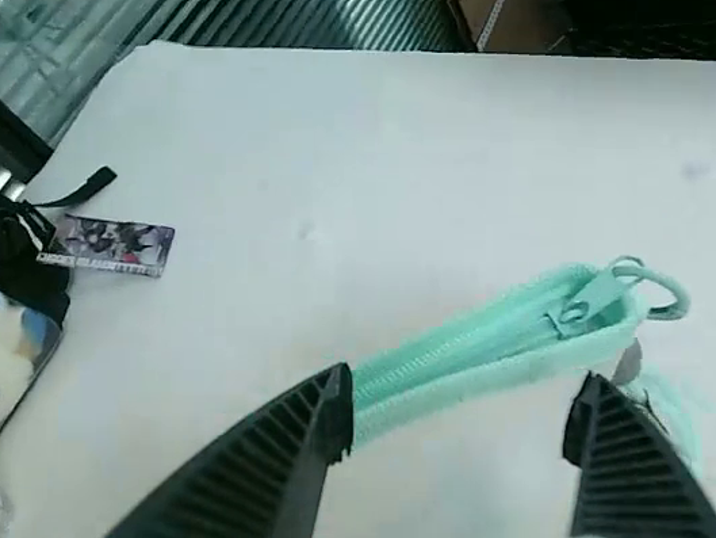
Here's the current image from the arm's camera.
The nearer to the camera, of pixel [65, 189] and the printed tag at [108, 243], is the printed tag at [108, 243].
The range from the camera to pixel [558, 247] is 40.2 centimeters.
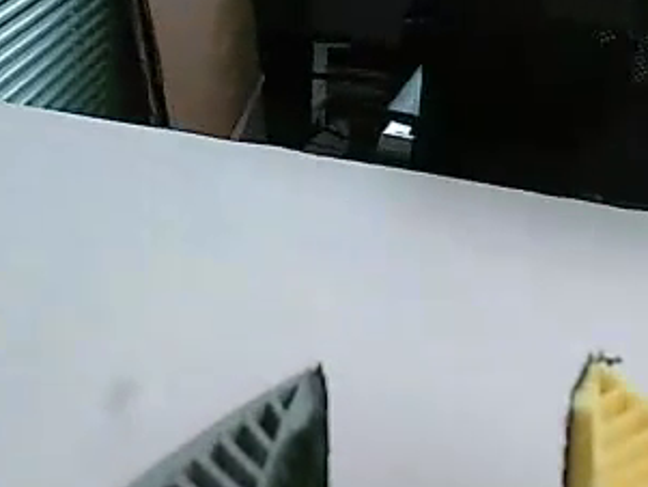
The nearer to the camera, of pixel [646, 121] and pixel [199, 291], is pixel [199, 291].
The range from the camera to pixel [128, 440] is 35.5 centimeters.
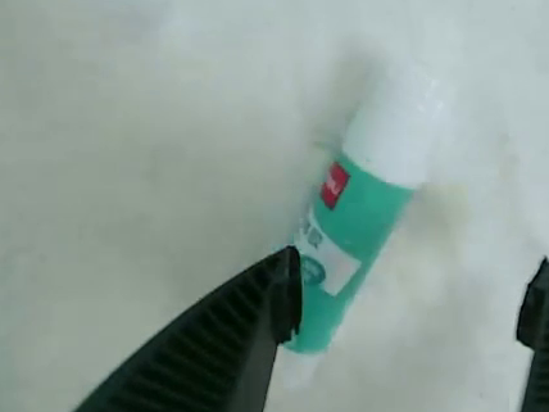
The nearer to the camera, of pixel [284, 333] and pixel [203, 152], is pixel [284, 333].
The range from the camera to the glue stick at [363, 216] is 13.1 centimeters.
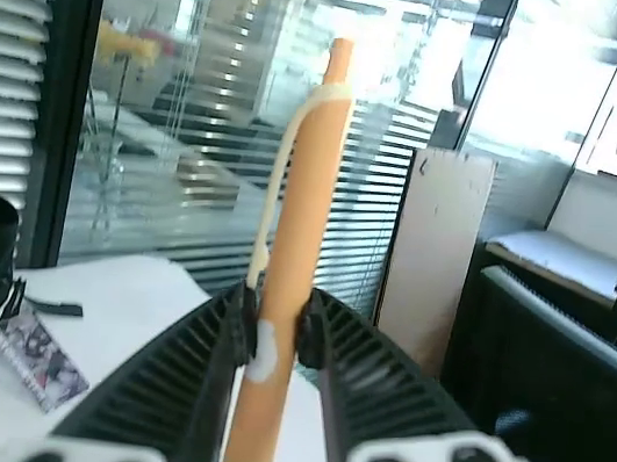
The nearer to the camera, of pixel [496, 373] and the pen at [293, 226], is the pen at [293, 226].
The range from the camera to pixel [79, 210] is 68.9 centimeters.
